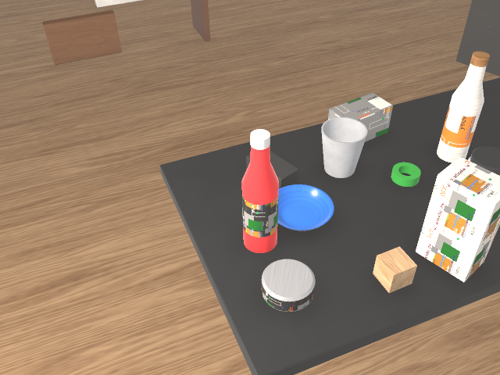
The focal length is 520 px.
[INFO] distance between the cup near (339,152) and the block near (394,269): 27.8cm
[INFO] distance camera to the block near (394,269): 81.9cm
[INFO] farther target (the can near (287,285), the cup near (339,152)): the cup
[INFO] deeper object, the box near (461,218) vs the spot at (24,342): the spot at (24,342)
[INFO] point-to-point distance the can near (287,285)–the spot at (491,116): 72.6cm
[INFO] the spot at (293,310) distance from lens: 81.0cm
